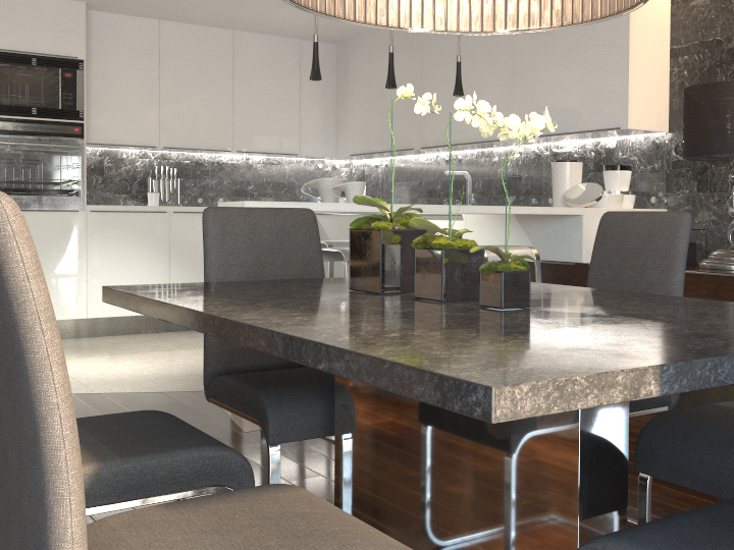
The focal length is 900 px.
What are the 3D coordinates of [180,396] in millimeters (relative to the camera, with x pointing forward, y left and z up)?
(4814, 944, -624)

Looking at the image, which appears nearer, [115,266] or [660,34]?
[660,34]

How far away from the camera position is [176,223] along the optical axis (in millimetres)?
7341

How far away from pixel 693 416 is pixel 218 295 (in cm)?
111

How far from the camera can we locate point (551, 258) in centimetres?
519

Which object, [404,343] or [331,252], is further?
[331,252]

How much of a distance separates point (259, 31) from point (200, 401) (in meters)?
4.09

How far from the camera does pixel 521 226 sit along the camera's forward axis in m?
5.42

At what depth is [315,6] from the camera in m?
2.07

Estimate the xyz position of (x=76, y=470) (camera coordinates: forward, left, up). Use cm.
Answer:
(101, 30, -21)

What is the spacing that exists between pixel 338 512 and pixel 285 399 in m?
0.97

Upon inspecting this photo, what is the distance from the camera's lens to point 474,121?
1.99m

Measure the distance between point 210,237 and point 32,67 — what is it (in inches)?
184

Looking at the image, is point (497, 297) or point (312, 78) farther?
point (312, 78)

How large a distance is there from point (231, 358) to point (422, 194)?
502 centimetres

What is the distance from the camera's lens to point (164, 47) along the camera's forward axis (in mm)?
7461

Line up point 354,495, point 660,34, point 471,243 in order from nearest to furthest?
point 471,243 → point 354,495 → point 660,34

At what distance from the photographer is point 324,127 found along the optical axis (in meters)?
8.20

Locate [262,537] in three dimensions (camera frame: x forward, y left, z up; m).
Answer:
(1.30, 0.14, -0.37)

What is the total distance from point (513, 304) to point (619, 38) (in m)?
3.86

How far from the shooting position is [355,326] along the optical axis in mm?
1489

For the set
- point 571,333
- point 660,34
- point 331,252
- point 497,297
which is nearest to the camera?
point 571,333

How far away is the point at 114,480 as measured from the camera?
172cm
